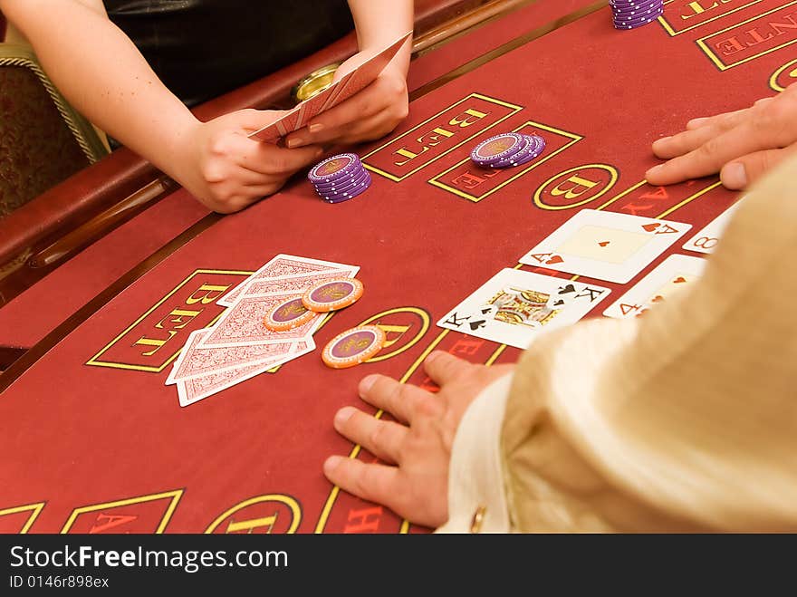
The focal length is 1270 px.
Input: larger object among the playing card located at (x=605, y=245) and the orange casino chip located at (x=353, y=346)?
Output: The playing card is the bigger object.
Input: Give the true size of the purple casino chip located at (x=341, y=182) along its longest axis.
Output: close to 3.9 centimetres
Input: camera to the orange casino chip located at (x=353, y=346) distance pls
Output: Close to 72.0 centimetres.
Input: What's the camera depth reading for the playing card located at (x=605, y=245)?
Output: The playing card located at (x=605, y=245) sits about 73.3 centimetres away.
